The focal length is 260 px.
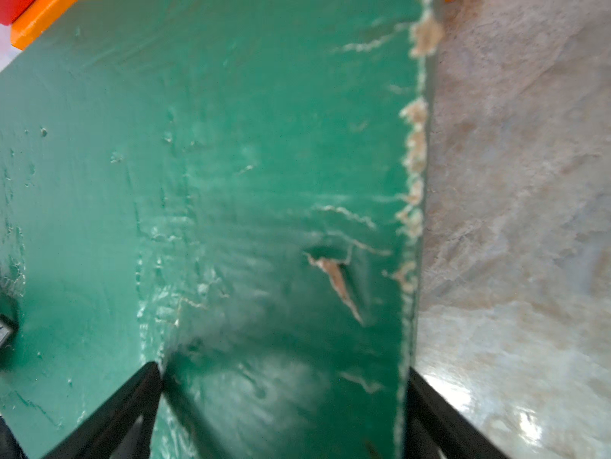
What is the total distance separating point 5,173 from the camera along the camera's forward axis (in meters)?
0.163

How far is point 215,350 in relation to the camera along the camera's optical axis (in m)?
0.083

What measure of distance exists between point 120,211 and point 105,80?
0.051m

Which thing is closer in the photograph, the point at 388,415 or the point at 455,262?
the point at 388,415

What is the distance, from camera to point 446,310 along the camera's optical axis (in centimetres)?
16.6

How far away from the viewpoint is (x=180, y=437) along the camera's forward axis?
90mm

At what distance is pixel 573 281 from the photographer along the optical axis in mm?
142

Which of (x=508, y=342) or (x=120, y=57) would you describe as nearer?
(x=120, y=57)

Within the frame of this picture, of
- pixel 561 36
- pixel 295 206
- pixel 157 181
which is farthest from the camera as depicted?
pixel 561 36

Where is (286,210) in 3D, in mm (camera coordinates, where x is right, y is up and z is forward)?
(-5, 4, 64)

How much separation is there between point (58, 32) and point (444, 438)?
0.218 m

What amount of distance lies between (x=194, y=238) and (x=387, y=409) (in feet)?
0.228

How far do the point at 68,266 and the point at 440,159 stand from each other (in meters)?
0.217

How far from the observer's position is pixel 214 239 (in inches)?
3.01

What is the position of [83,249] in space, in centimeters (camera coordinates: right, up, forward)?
(-10.7, -0.9, 11.4)

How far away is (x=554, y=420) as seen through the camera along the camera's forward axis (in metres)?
0.147

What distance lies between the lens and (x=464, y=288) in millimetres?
162
